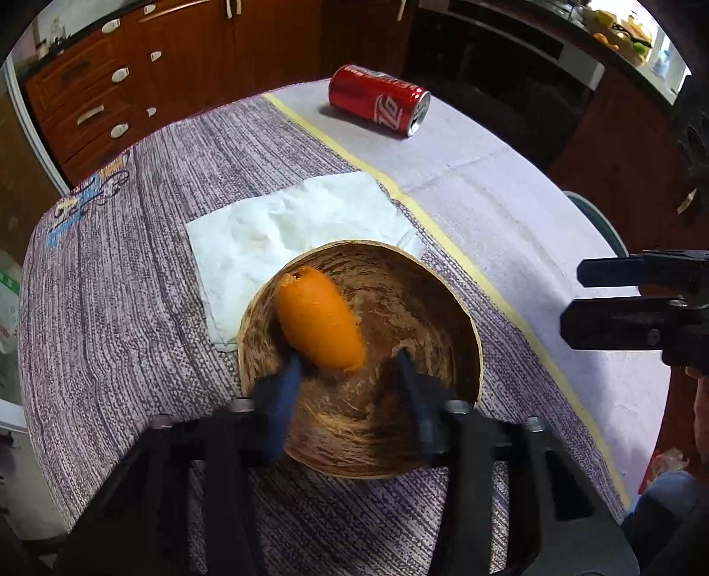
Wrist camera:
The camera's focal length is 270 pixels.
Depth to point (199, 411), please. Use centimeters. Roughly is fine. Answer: In this image, the depth of point (199, 411) is roughly 11 cm.
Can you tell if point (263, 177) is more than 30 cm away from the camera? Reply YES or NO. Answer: NO
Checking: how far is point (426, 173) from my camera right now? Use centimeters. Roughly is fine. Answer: From the viewpoint of this photo, point (426, 173) is 21 cm away.
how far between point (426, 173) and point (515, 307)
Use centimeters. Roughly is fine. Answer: The direct distance between point (426, 173) and point (515, 307) works out to 13 cm.
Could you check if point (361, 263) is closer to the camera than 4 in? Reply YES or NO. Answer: NO
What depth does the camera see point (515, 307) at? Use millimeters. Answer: Relative to the camera, point (515, 307) sits at a depth of 159 mm.
